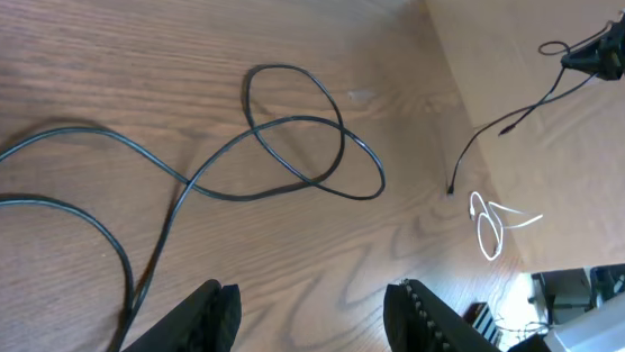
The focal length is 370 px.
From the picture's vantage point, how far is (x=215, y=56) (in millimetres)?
412

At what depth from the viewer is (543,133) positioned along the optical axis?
89.2 centimetres

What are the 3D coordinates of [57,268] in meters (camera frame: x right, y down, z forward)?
(-0.178, 0.065, 0.255)

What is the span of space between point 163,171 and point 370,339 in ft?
1.066

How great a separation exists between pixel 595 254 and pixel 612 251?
34 millimetres

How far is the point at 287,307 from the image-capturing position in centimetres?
38.6

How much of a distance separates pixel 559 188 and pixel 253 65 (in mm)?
831

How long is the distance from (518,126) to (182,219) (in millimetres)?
890

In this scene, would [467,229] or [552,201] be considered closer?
[467,229]

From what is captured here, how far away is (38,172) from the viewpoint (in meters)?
0.262

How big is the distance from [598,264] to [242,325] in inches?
42.26

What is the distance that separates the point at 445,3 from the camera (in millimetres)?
979

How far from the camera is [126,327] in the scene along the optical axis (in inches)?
10.71

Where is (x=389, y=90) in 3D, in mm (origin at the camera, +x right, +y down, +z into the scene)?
(148, -164, 697)

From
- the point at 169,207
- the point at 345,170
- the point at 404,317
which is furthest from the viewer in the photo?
the point at 345,170

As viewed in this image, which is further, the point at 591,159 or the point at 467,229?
the point at 591,159

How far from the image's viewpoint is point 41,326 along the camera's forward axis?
24.0cm

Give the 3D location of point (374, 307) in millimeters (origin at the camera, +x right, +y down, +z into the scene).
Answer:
(83, 175, 487)

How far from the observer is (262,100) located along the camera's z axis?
0.446 m

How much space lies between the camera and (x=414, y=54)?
843 mm

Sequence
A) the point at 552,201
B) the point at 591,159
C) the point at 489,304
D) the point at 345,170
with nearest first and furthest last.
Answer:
the point at 345,170
the point at 489,304
the point at 591,159
the point at 552,201

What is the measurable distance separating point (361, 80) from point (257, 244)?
1.224 feet

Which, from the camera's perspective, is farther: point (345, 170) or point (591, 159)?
point (591, 159)
